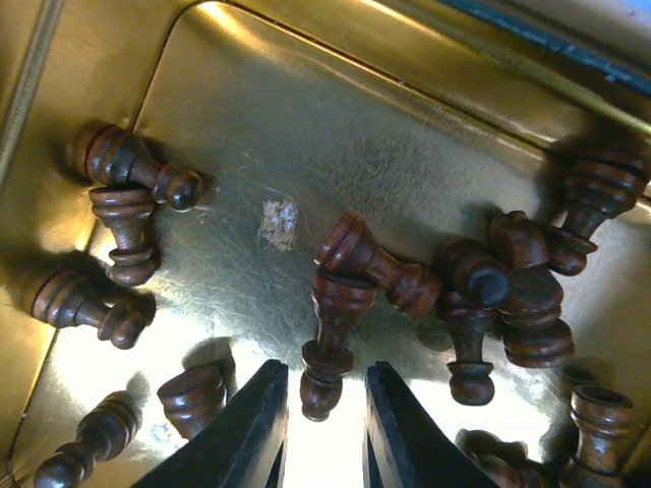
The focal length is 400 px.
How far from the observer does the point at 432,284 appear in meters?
0.10

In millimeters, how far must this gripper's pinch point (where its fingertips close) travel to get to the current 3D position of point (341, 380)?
14

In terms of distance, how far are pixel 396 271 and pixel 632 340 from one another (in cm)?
7.2

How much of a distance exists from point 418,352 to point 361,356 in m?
0.02

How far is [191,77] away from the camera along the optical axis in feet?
0.36

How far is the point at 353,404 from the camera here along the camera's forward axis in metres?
0.12

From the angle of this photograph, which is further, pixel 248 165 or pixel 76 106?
pixel 248 165

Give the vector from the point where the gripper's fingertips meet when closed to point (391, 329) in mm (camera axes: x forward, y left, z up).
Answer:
(21, -18, 7)

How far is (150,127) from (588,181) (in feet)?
0.38

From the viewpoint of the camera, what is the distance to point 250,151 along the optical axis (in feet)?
0.37

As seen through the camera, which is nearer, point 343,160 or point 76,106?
point 76,106

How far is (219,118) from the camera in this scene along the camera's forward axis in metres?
0.11

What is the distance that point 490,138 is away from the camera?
10.7 centimetres

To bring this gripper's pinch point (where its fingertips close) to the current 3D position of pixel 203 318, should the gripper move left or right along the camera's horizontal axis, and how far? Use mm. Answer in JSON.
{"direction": "left", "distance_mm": 38}

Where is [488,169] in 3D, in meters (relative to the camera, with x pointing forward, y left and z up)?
(0.108, -0.044, 0.020)

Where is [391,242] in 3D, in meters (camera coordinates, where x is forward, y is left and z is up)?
(0.113, -0.019, 0.000)

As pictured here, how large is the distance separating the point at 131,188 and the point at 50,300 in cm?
3.8

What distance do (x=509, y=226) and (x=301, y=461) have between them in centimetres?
9.3

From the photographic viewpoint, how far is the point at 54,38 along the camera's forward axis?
0.08 m

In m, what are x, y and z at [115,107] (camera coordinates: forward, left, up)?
(0.104, 0.055, 0.036)

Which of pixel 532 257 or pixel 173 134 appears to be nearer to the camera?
pixel 532 257

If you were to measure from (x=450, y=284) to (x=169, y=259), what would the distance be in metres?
0.08

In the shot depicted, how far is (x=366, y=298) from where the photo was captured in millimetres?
99

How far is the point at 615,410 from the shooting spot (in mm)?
101

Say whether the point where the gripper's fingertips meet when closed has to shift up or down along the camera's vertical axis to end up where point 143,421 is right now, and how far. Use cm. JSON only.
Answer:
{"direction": "down", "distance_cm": 2.5}
